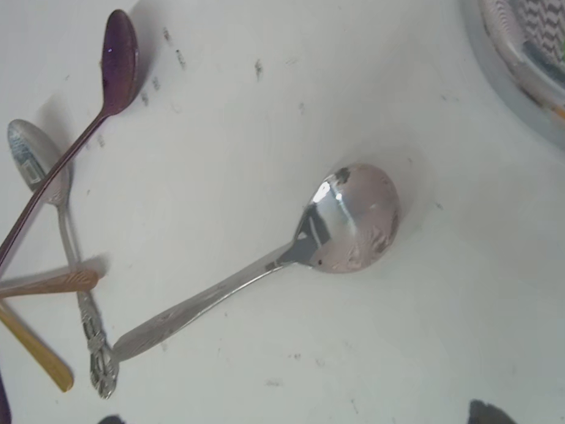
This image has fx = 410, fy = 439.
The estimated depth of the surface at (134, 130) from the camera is 23.7 centimeters.
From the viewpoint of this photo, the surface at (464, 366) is 15.2 centimeters away.
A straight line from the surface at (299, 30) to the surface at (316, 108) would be 4.0 centimeters long.
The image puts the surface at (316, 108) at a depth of 18.9 centimeters.
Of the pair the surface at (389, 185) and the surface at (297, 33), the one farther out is the surface at (297, 33).
